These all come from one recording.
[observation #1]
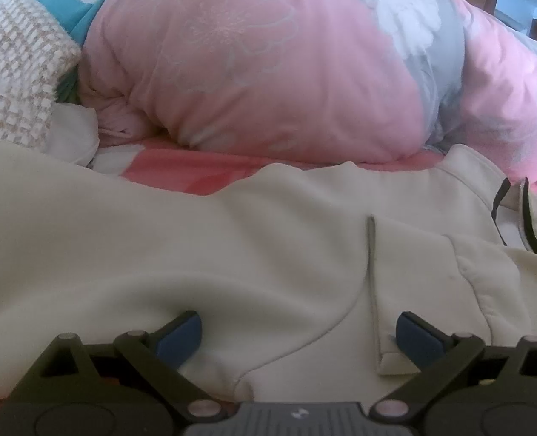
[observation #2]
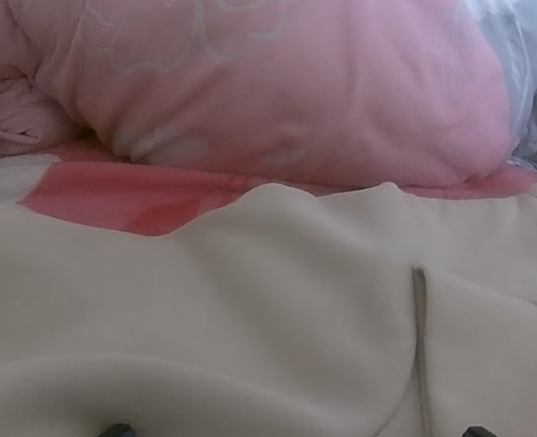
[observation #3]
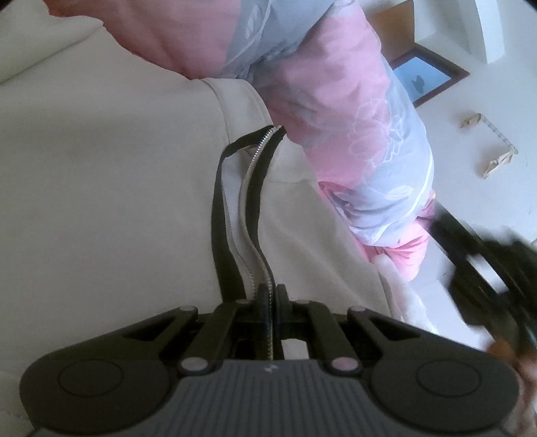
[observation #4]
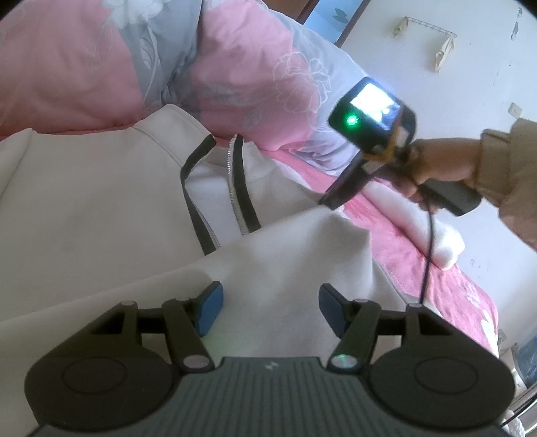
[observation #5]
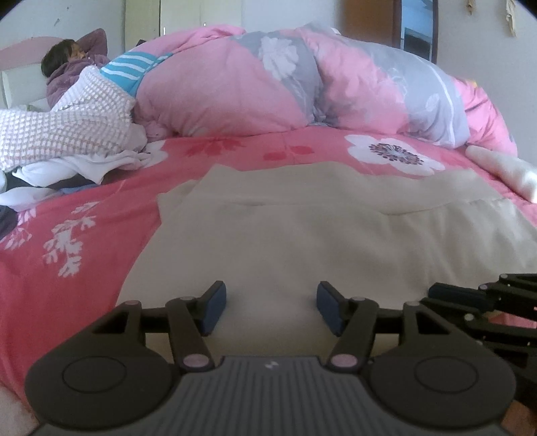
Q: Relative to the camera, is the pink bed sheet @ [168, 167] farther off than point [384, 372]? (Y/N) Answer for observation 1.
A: Y.
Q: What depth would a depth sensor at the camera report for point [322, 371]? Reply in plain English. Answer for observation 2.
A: The depth of point [322, 371] is 171 millimetres.
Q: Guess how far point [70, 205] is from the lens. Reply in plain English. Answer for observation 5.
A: The distance from the camera to point [70, 205] is 285 millimetres.
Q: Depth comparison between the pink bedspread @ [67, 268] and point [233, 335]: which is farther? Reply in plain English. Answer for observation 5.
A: Of the pair the pink bedspread @ [67, 268] and point [233, 335], the one farther out is the pink bedspread @ [67, 268].
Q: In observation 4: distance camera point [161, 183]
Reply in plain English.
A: The camera sees point [161, 183] at a depth of 207 millimetres.
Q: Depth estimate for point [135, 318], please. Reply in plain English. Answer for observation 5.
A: Point [135, 318] has a depth from the camera of 79 millimetres.
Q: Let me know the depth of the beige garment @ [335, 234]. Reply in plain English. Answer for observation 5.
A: The depth at the beige garment @ [335, 234] is 200 millimetres.
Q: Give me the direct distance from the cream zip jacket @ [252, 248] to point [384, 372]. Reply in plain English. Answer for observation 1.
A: The direct distance between the cream zip jacket @ [252, 248] and point [384, 372] works out to 106 millimetres.
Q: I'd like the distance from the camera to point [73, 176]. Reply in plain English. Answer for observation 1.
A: In camera coordinates, point [73, 176] has a depth of 174 millimetres.
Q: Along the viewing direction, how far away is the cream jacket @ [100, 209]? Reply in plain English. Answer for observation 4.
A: The depth at the cream jacket @ [100, 209] is 151 millimetres.
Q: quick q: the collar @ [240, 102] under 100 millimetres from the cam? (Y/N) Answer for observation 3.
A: N.
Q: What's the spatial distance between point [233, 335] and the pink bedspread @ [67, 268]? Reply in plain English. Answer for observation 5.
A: In the real scene, point [233, 335] and the pink bedspread @ [67, 268] are separated by 186 millimetres, point to point.
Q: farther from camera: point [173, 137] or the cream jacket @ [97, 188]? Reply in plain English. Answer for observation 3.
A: Given point [173, 137] and the cream jacket @ [97, 188], the farther one from the lens is point [173, 137].
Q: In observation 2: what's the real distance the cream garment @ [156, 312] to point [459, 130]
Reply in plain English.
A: As the crow flies, the cream garment @ [156, 312] to point [459, 130] is 242 millimetres.
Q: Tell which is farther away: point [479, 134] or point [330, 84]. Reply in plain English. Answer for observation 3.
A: Checking point [479, 134] against point [330, 84], the farther from the camera turns out to be point [479, 134].
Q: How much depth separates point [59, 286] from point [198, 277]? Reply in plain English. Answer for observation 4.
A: Along the optical axis, point [198, 277] lies beyond point [59, 286] by 47 millimetres.
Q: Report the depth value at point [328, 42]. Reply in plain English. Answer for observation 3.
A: Looking through the camera, point [328, 42] is about 262 millimetres away.
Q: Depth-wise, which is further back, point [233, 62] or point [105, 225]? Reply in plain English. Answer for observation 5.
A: Looking at point [233, 62] and point [105, 225], the one further back is point [233, 62].
